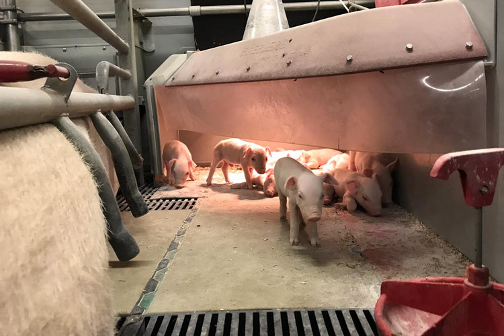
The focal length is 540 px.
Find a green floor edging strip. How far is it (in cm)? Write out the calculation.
Location: (160, 271)
Endpoints: (126, 323), (195, 207)
Span in pixels = √((195 - 126)² + (323 - 207)²) = 135 px
Actual span ≈ 29.3 cm
Depth = focal length · actual span / span in pixels = 540 · 29.3 / 135 = 117.2 cm
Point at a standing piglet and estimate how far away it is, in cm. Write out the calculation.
Location: (300, 197)
Endpoints: (291, 158), (312, 246)
Span in pixels = √((312 - 291)² + (246 - 158)²) = 90 px
Actual span ≈ 22.3 cm
Depth = focal length · actual span / span in pixels = 540 · 22.3 / 90 = 133.8 cm
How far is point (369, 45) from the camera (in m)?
1.066
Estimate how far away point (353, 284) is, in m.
1.116
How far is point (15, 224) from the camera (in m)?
0.652
